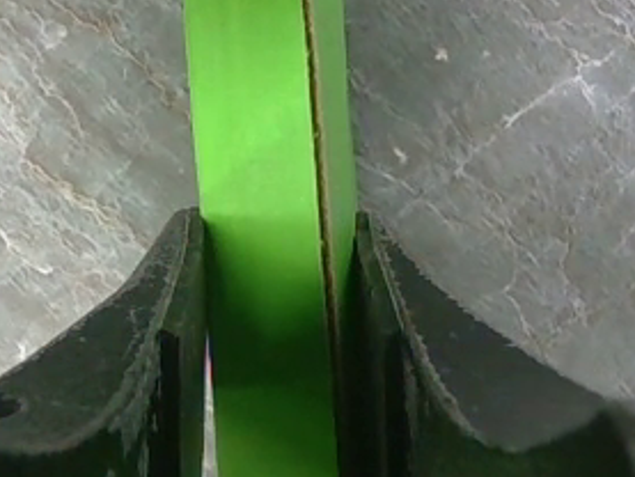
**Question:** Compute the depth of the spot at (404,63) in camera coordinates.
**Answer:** Somewhere near 21.3 cm.

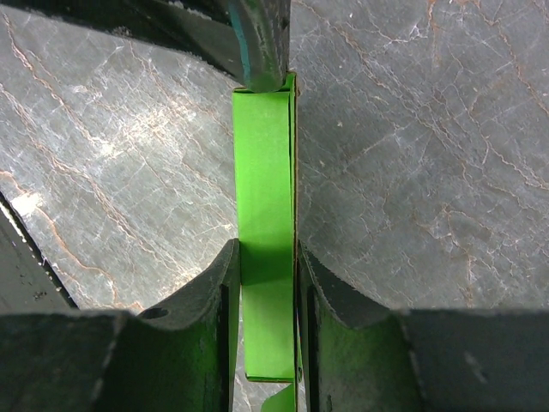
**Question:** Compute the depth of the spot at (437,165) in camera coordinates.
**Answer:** Somewhere near 20.8 cm.

